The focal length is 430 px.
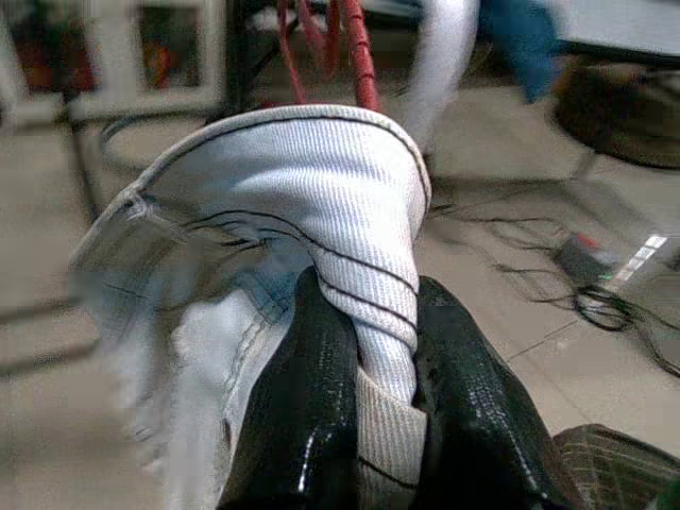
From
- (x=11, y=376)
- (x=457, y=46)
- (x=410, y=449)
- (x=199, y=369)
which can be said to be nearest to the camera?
(x=410, y=449)

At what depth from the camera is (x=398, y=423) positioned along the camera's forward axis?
0.199 feet

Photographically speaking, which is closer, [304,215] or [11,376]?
[304,215]

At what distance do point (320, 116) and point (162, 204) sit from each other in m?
0.057

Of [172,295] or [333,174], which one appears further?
[172,295]

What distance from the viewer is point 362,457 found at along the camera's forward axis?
0.061m

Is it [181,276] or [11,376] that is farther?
[11,376]

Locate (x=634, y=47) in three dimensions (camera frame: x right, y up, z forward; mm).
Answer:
(565, 387, 827)

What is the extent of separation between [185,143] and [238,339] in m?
0.052

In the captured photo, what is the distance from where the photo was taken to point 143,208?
11.2cm

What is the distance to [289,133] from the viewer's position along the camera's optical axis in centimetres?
7.6

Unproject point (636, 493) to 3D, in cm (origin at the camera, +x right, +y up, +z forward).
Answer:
(32.0, -26.5, 46.6)

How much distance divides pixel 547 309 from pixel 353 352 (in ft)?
4.125

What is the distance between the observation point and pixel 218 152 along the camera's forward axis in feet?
0.288

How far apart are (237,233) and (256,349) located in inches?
1.18

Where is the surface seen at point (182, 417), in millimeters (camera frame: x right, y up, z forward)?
(-46, -49, 123)

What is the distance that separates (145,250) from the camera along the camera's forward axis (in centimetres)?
12.4

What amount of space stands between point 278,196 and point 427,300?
0.106ft

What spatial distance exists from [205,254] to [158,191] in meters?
0.023

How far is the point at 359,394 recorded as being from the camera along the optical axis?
62 mm

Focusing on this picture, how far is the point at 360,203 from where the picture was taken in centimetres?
6.9

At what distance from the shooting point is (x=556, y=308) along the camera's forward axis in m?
1.182

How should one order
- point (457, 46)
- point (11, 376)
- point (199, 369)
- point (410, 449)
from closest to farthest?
point (410, 449) → point (199, 369) → point (457, 46) → point (11, 376)
